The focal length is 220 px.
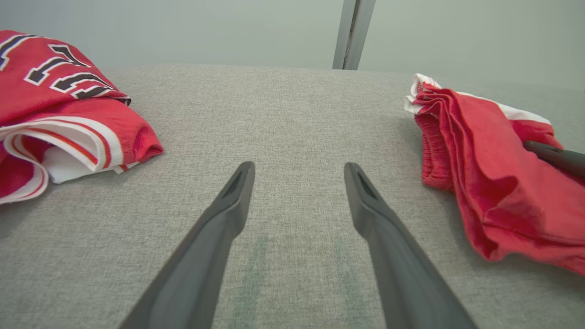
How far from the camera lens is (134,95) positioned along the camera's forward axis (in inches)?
9.92

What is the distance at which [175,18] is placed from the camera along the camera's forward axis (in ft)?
1.745

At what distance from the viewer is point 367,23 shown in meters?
0.580

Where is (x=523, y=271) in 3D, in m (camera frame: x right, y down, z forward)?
(0.148, 0.073, 0.134)

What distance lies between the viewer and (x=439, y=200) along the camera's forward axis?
0.546ft

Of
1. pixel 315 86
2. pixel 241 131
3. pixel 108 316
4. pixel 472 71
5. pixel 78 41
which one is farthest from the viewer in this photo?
pixel 472 71

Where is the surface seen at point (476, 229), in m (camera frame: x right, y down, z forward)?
(0.114, 0.044, 0.134)

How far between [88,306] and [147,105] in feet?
0.625

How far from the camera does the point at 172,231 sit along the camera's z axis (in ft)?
0.453

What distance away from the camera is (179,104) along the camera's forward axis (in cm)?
23.9

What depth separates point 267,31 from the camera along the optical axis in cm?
57.2

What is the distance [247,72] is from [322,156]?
0.638 feet

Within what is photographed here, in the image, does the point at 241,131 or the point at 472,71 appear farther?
the point at 472,71

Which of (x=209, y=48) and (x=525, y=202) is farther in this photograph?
(x=209, y=48)

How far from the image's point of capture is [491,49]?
644mm

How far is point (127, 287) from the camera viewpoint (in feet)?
0.380

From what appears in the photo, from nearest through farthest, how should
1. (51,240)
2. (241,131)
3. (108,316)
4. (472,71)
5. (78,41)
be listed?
(108,316) < (51,240) < (241,131) < (78,41) < (472,71)

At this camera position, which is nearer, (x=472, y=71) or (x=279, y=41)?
(x=279, y=41)

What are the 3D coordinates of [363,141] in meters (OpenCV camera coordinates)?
(0.066, -0.015, 0.208)

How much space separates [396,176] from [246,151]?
0.410 feet

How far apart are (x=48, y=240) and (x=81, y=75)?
129mm

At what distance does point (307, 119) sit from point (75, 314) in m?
0.214

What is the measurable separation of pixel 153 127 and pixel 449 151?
0.821ft
